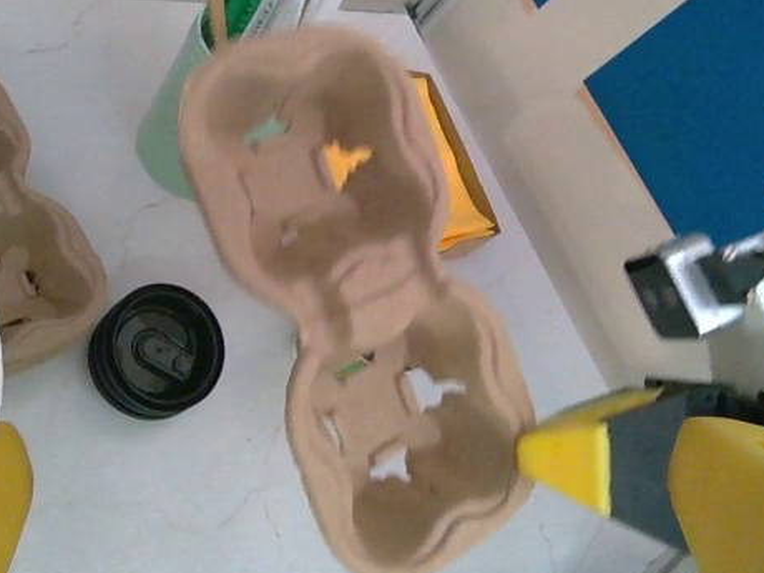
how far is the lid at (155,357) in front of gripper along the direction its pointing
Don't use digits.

Thirty centimetres

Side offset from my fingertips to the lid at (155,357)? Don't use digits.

Left: thirteen centimetres

